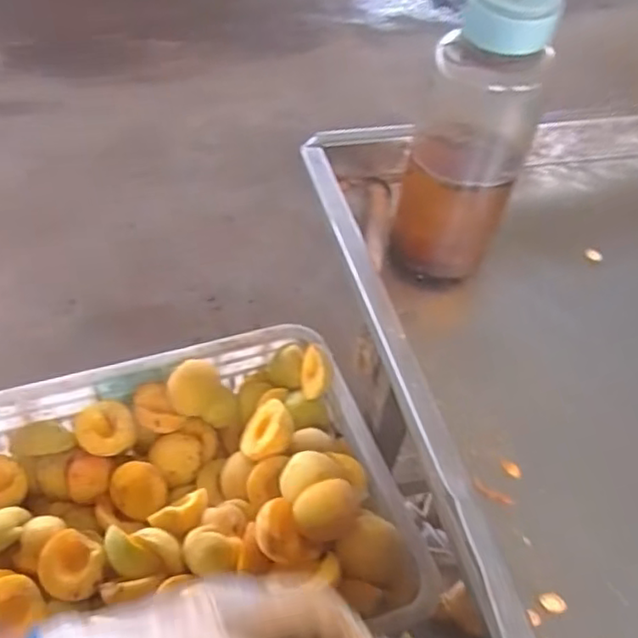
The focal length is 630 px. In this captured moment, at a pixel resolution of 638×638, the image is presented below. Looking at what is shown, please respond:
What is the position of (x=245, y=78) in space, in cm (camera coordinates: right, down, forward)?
(-18.4, -57.7, 159.5)

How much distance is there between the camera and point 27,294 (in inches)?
43.46

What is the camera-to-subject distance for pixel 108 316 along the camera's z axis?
3.553ft

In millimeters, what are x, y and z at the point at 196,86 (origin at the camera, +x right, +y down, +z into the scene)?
(-305, -562, 1594)

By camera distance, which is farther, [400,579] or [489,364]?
[489,364]

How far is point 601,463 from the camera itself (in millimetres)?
550

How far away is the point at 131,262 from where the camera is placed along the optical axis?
120.7cm

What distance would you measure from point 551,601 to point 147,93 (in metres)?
1.506

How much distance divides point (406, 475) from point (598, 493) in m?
0.266

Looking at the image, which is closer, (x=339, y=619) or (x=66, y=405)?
(x=339, y=619)

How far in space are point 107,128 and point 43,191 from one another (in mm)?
203

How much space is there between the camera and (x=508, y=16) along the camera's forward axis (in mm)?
476

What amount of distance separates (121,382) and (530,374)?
0.415m

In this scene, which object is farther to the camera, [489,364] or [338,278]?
[338,278]

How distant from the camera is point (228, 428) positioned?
0.691 m

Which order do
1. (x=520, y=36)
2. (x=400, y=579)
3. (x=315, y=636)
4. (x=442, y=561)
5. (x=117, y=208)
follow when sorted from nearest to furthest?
(x=315, y=636) < (x=520, y=36) < (x=400, y=579) < (x=442, y=561) < (x=117, y=208)

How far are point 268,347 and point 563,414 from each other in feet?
1.037

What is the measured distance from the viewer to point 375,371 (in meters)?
0.617

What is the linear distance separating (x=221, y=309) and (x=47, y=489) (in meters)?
0.532

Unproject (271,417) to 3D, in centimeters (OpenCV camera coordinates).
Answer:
(-4.7, 9.8, 61.6)

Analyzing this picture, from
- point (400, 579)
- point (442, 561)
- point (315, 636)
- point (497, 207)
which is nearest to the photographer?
point (315, 636)

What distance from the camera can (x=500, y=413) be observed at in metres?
0.567

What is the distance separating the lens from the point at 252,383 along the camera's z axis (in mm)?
730
